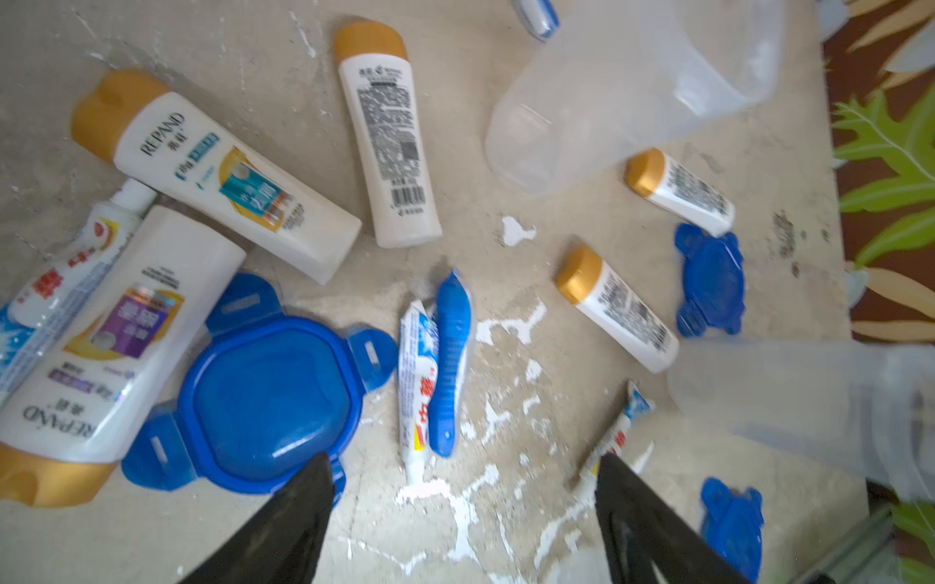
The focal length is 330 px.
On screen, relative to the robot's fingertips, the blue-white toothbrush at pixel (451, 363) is higher.
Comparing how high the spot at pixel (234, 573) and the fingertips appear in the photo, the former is lower.
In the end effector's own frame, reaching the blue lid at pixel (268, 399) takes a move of 104 mm left, 39 mm down and 68 mm forward.
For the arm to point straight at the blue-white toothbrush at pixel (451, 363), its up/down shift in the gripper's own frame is 43 mm down.
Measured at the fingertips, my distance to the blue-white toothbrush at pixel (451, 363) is 109 mm.
